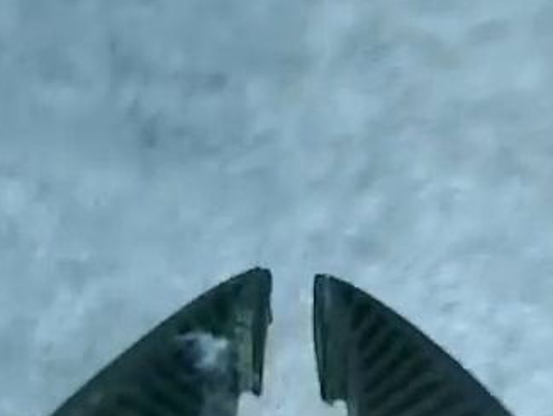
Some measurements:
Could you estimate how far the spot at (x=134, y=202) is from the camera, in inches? 6.0 in
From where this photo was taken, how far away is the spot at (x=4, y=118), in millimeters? 146 mm
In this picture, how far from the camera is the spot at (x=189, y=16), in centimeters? 13.8 cm
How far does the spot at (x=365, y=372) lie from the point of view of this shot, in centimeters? 10.5 cm
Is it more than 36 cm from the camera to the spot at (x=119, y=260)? no
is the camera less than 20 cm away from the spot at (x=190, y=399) yes
